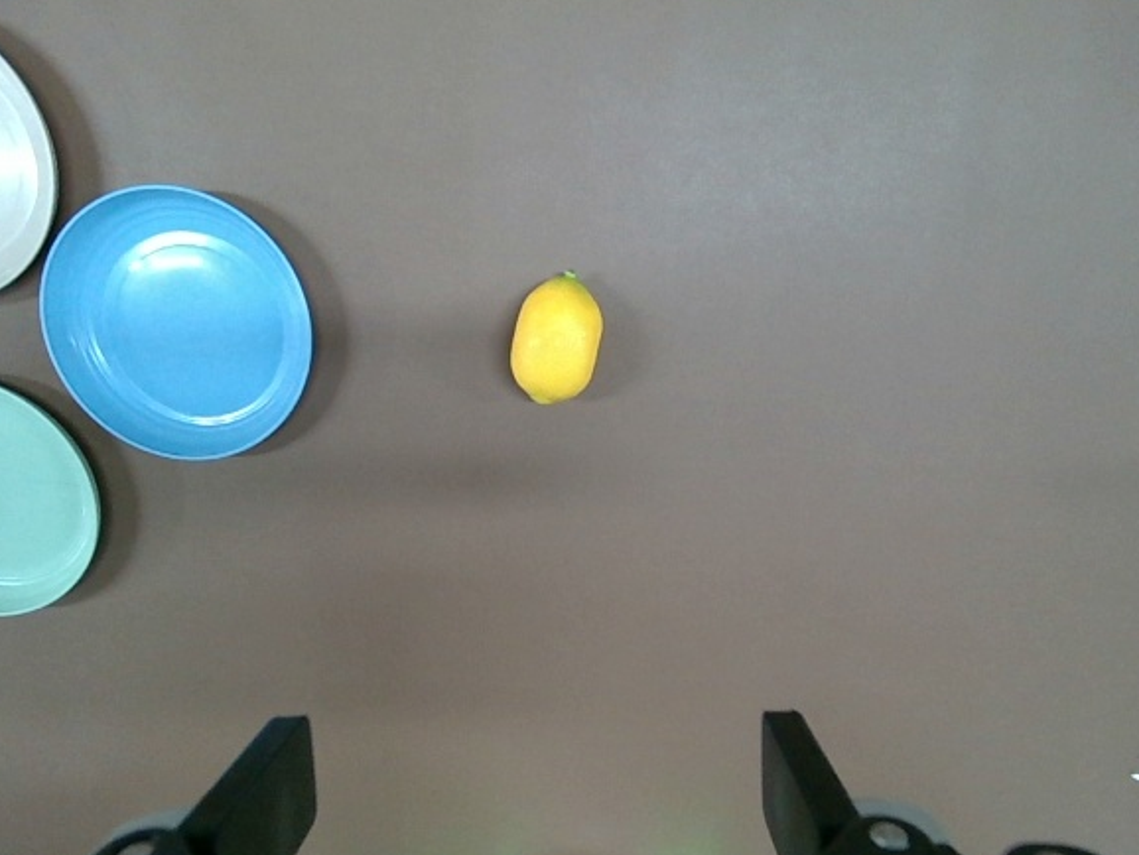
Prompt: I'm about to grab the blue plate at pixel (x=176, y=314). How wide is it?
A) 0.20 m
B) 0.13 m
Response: A)

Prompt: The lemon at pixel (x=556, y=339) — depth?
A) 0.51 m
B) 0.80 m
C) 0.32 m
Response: A)

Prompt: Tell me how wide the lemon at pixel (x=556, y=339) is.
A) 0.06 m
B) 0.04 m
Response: A)

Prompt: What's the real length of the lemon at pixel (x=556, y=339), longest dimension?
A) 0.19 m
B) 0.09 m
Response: B)

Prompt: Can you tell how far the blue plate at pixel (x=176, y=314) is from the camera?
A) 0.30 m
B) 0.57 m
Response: B)

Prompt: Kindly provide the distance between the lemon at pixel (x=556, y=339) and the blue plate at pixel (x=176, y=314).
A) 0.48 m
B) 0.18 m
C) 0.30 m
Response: C)

